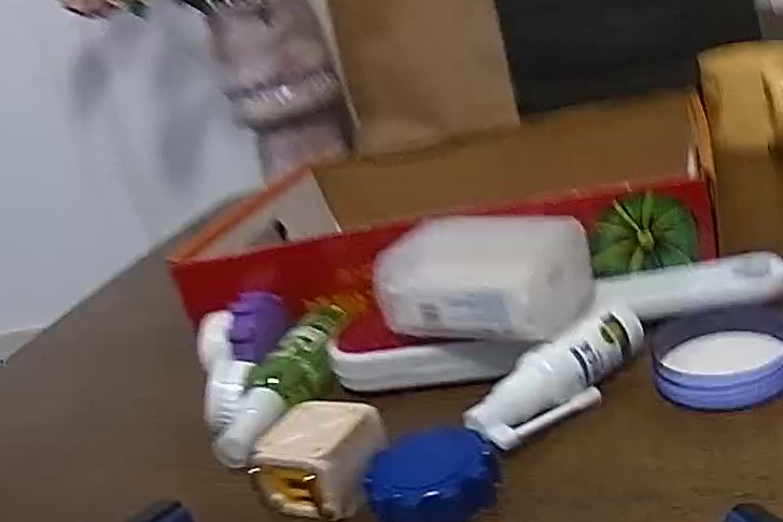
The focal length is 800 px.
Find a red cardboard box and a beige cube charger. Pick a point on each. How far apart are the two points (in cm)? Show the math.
Red cardboard box: pixel (265, 271), depth ~ 45.9 cm
Beige cube charger: pixel (316, 460), depth ~ 30.8 cm
Offset across the image ~ 10.1 cm
Depth offset = 45.9 - 30.8 = 15.1 cm
Distance = sqrt(offset across the image**2 + depth offset**2) = sqrt(10.1**2 + 15.1**2) = 18.2 cm
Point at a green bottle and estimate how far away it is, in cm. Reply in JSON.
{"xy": [303, 357], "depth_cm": 41.3}
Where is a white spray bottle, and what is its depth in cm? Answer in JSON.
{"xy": [561, 368], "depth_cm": 34.3}
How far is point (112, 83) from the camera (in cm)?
104.4
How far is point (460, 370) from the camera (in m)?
0.388
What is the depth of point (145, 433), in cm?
43.8
